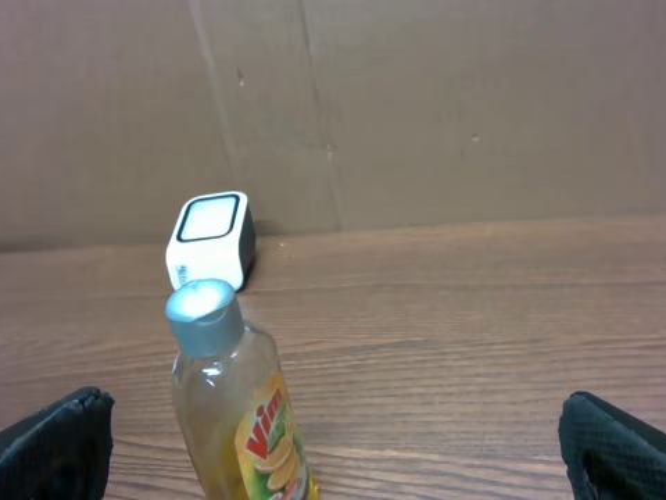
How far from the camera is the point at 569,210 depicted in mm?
577

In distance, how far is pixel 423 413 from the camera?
0.329 meters

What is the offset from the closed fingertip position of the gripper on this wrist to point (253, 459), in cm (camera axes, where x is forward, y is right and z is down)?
(12.9, -4.2, 6.9)

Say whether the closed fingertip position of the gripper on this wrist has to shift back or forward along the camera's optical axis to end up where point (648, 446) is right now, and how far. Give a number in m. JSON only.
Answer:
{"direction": "back", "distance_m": 0.027}

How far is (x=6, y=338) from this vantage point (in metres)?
0.538

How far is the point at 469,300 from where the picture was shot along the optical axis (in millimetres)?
447

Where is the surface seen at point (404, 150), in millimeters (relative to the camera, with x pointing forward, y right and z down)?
(588, 94, -130)

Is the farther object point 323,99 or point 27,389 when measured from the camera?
point 323,99

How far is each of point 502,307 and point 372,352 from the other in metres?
0.136

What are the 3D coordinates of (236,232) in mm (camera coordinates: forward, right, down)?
(535, -113, -21)

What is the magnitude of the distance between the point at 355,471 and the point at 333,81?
0.451m

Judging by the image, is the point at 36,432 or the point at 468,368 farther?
the point at 468,368

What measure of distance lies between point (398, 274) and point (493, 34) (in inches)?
11.56

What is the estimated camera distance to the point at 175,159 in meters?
0.673

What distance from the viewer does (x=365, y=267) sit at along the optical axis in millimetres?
548

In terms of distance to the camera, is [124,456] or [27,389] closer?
[124,456]

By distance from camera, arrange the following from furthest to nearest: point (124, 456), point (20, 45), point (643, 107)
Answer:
point (20, 45) → point (643, 107) → point (124, 456)

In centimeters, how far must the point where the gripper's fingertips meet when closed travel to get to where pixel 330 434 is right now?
25.3

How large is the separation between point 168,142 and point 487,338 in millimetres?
520

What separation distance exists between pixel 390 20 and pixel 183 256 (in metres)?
0.366

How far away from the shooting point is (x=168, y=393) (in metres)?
0.398

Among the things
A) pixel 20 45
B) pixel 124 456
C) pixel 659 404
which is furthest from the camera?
pixel 20 45

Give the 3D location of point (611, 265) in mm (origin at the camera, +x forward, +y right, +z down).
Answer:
(458, 290, 17)

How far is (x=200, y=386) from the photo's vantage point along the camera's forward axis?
0.697ft

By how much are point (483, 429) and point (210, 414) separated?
0.631 ft

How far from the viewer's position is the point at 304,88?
0.580 metres

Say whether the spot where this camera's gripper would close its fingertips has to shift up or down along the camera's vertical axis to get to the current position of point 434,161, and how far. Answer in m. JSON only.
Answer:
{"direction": "up", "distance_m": 0.150}
